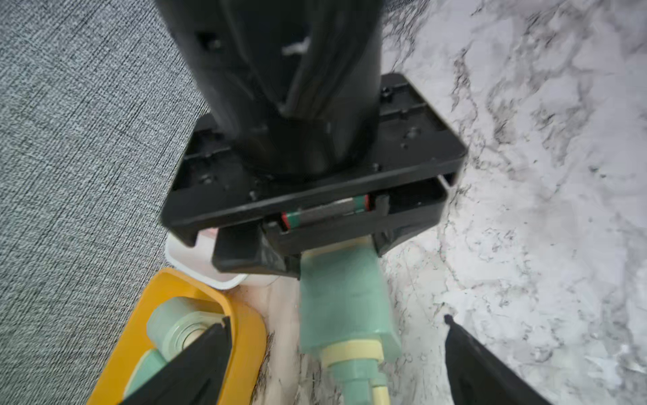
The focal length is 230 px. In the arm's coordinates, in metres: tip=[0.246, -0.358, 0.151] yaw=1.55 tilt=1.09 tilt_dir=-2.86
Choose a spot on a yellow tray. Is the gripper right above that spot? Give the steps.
Yellow tray: at (169, 284)
Where the gripper would land: (356, 337)
Offset right in the image ≈ -0.361 m
Offset up in the image ≈ 0.082 m
Image right, in the arm's axes = (cos(yaw), sin(yaw)) = (cos(1.55), sin(1.55)) = (0.021, 1.000)
Image up, in the arm's axes = (-sin(yaw), cos(yaw)) = (-1.000, 0.021)
Move = offset right · image right + offset up · image up = -0.361 · (0.021, 1.000) + 0.082 · (-1.000, 0.021) = (-0.090, -0.359) m
Goal = tip + move = (0.246, -0.358) + (-0.090, -0.359) = (0.156, -0.717) m
Distance to move = √((-0.090)² + (-0.359)²) = 0.370 m
Lined up (within 0.02 m)? 0.370 ≥ 0.02, so no
